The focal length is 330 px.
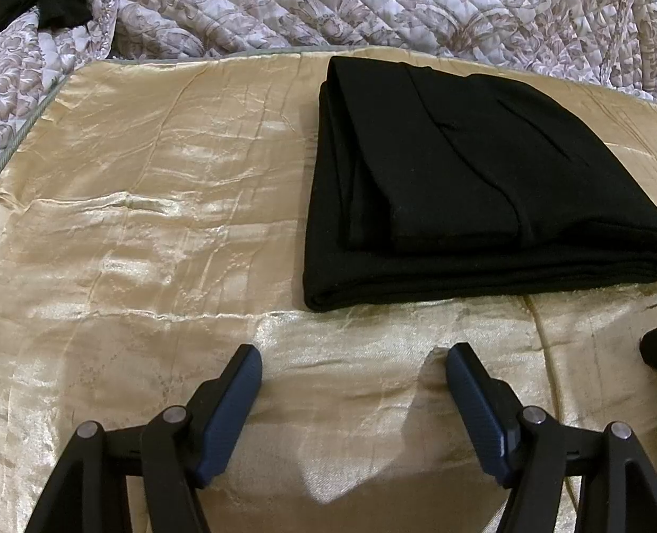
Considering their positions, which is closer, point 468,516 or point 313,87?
point 468,516

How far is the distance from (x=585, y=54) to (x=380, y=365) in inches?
22.75

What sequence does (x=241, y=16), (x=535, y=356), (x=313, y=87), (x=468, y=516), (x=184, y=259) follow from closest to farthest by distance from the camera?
(x=468, y=516) < (x=535, y=356) < (x=184, y=259) < (x=313, y=87) < (x=241, y=16)

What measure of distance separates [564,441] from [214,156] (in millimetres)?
235

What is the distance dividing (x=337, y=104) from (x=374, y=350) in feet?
0.477

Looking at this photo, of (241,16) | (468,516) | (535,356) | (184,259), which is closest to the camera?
(468,516)

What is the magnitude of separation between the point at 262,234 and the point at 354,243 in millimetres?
59

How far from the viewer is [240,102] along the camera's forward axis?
0.806 feet

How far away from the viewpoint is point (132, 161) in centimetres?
19.8

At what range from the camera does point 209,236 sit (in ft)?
0.540

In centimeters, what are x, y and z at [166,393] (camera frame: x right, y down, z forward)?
(-6.4, 4.9, 10.9)

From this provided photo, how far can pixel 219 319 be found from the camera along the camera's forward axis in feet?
0.435

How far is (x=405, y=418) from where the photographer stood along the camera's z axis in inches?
3.98

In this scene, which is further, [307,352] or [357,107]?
[357,107]

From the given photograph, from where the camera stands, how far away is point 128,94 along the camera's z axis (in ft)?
0.846

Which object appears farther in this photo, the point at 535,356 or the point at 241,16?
the point at 241,16

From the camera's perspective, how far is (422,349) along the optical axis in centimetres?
11.6

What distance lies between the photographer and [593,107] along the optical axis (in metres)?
0.251

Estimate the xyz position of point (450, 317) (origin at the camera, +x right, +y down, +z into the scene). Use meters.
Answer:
(0.048, 0.021, 0.122)

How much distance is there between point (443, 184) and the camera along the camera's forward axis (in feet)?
0.405

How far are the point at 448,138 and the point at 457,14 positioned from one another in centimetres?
30.1

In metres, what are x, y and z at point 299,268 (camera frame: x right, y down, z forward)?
(-0.013, 0.001, 0.146)

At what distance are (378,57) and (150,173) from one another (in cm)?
25.9
